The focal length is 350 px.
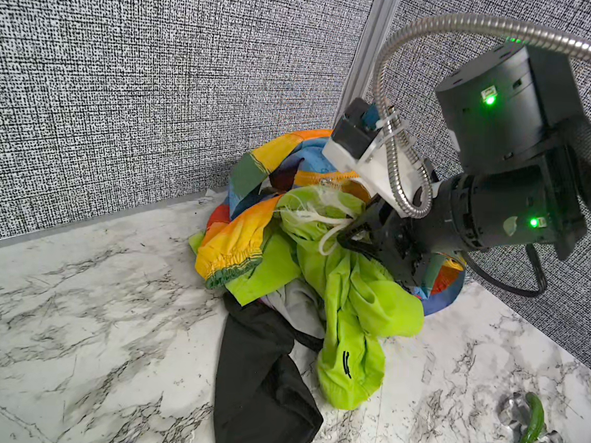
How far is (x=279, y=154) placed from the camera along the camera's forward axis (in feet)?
1.705

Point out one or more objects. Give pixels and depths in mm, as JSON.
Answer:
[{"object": "black cloth", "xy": [257, 393], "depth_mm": 371}]

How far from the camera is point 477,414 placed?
428 mm

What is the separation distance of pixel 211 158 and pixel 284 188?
205 mm

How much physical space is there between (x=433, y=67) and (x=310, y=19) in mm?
260

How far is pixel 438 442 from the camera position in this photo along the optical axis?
38.6 cm

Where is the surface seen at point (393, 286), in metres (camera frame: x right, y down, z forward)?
(0.108, 0.068, 0.371)

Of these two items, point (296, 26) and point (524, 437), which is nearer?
point (524, 437)

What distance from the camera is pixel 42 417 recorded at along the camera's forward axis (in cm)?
30.5

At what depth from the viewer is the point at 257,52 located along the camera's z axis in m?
0.629

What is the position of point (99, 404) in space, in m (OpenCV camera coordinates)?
(-0.190, 0.167, 0.326)

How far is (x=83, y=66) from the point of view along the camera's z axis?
45.7 cm

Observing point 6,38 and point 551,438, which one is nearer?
point 6,38

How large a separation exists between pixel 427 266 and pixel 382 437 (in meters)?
0.206

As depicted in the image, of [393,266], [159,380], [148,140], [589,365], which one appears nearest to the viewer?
[393,266]

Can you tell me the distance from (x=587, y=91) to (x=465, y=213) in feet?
1.630

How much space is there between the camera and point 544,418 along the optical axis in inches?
17.89

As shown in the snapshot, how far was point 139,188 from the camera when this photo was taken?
59.2 centimetres
